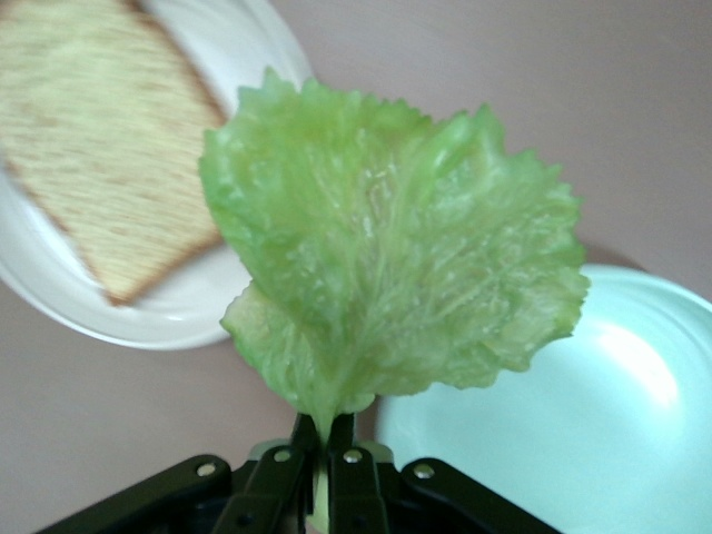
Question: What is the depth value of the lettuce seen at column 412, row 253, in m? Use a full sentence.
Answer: The camera sees the lettuce seen at column 412, row 253 at a depth of 0.11m.

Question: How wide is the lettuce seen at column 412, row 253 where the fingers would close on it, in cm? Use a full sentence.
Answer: Edge to edge, the lettuce seen at column 412, row 253 spans 9cm.

